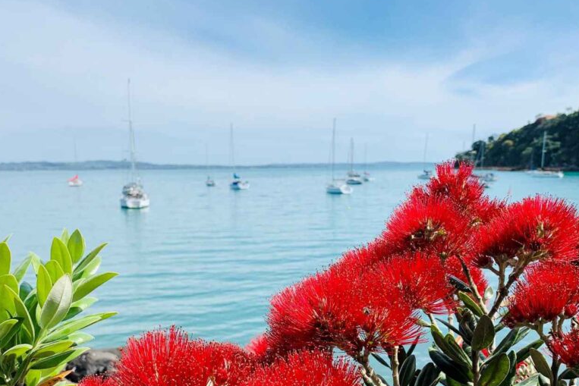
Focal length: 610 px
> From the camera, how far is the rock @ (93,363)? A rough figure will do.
3.3 m.
